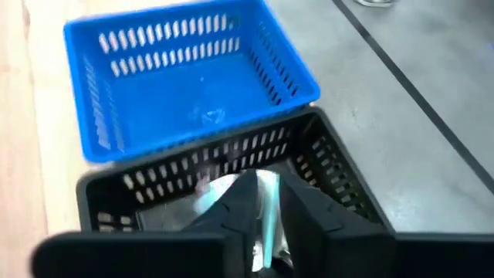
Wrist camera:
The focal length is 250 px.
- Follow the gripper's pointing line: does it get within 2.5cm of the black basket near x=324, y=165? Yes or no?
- no
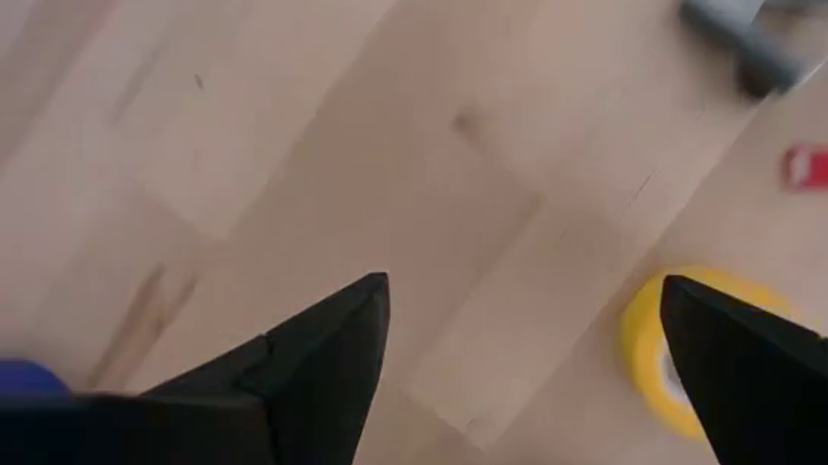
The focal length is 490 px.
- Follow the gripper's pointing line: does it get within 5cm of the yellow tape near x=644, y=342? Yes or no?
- no
